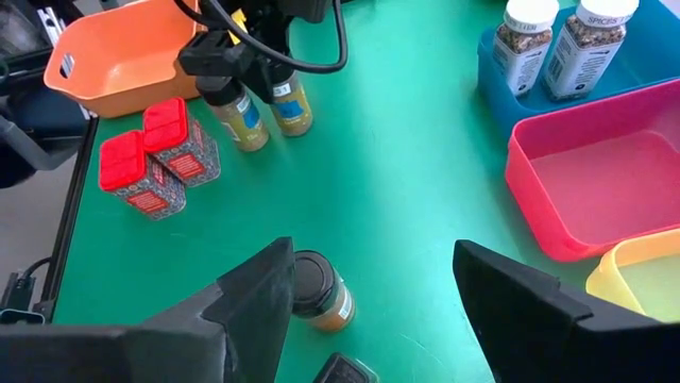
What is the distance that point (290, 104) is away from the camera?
39.4 centimetres

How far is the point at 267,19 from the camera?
32.5cm

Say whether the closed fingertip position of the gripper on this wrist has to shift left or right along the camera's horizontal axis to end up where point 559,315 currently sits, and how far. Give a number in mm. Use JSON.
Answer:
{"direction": "right", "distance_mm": 29}

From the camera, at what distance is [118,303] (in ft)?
1.206

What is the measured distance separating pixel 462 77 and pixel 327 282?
0.337 meters

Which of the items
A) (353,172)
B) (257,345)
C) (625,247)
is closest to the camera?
(257,345)

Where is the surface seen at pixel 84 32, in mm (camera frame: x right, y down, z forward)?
(-386, -239, 505)

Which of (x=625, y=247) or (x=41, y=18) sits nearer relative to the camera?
(x=625, y=247)

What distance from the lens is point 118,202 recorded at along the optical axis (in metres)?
0.433

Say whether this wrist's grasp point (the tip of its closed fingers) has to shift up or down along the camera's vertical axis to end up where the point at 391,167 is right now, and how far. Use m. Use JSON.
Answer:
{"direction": "up", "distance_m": 0.049}

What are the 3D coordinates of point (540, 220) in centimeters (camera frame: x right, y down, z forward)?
(17.4, 2.4, 30.5)

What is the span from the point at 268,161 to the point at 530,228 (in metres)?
0.299

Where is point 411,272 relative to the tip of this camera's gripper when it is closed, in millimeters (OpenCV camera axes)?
(54, 58, 225)

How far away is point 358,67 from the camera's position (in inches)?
18.89

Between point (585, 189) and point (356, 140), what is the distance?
0.248 m

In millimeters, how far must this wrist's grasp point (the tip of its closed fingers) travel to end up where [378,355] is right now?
232

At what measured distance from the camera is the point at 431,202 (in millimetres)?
366

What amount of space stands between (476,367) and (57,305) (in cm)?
43.8

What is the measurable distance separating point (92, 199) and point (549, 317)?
0.524 meters

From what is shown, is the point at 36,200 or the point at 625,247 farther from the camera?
the point at 36,200

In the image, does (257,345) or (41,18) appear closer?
(257,345)

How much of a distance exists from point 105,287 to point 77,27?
38.8 centimetres

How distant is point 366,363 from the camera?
11.91 inches

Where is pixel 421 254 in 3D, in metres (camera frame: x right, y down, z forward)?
(0.075, 0.060, 0.341)

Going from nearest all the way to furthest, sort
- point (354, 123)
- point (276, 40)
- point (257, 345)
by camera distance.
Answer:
point (257, 345) < point (276, 40) < point (354, 123)

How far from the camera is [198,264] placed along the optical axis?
0.374 meters

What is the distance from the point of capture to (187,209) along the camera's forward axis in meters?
0.411
